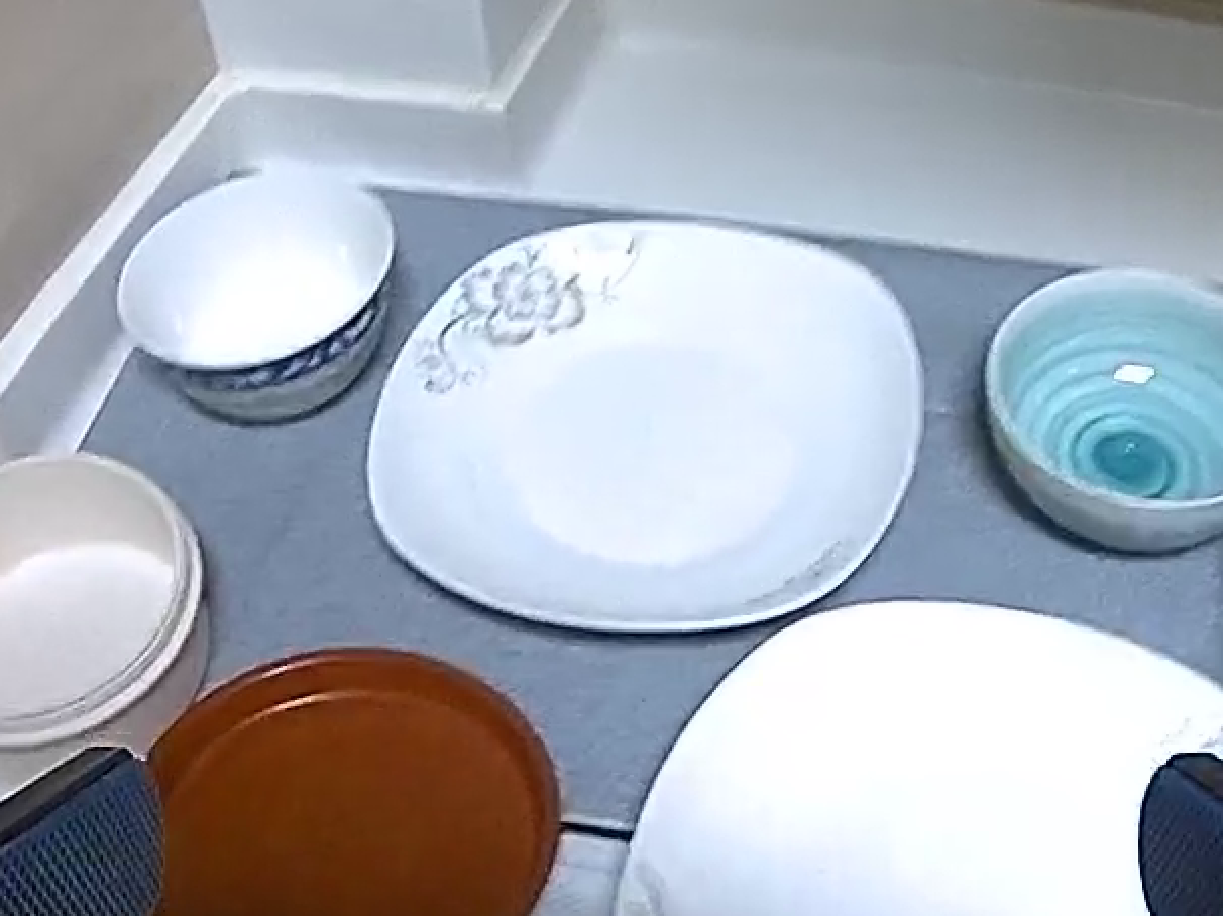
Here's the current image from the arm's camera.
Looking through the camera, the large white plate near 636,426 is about 23.6 inches away.
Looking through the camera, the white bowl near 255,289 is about 23.9 inches away.
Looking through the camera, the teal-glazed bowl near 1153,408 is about 23.2 inches away.
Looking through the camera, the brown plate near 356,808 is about 19.3 inches away.
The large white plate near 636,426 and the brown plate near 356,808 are 7.6 inches apart.
